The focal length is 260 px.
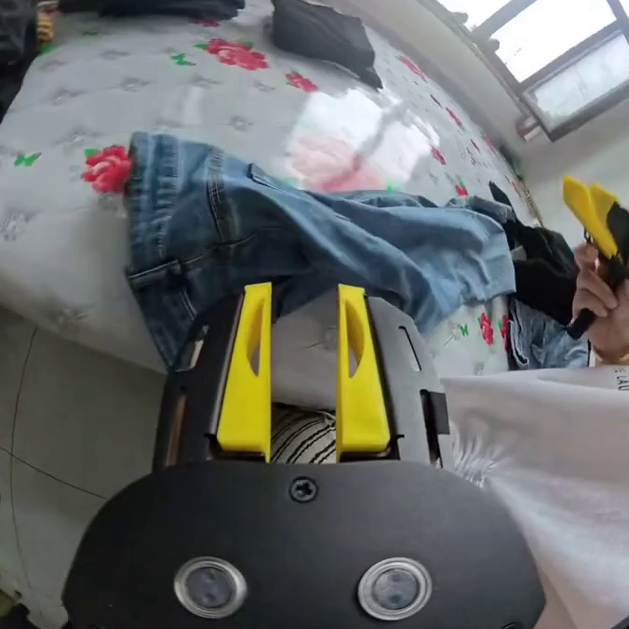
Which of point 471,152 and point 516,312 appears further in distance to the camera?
point 471,152

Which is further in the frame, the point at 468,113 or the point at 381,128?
the point at 468,113

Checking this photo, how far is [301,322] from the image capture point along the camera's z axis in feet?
0.950

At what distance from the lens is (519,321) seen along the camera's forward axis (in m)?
0.624

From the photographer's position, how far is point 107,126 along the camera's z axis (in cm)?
21.0

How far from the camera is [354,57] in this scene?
18.98 inches

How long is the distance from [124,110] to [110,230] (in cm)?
19.7

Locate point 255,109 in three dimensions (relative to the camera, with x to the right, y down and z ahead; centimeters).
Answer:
(-9.6, -32.9, 33.3)

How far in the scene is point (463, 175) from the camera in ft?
2.439

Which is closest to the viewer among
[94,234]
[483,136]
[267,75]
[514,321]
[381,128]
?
[94,234]

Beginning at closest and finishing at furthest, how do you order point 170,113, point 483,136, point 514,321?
point 170,113 < point 514,321 < point 483,136

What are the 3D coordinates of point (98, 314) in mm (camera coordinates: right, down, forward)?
(-195, 5, 188)

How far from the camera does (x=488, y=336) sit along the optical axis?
1.767 ft

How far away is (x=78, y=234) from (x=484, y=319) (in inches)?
28.85

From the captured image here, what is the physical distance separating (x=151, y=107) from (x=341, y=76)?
20.96 inches

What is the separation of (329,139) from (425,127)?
0.552m

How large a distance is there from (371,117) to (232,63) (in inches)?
13.68

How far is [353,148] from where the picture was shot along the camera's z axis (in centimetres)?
42.8

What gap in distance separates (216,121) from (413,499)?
0.430 meters

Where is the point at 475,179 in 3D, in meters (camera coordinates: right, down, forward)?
(0.625, -0.504, 0.806)

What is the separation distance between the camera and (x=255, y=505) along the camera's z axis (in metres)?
0.047

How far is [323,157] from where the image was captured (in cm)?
37.9

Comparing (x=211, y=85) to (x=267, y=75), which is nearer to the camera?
(x=211, y=85)
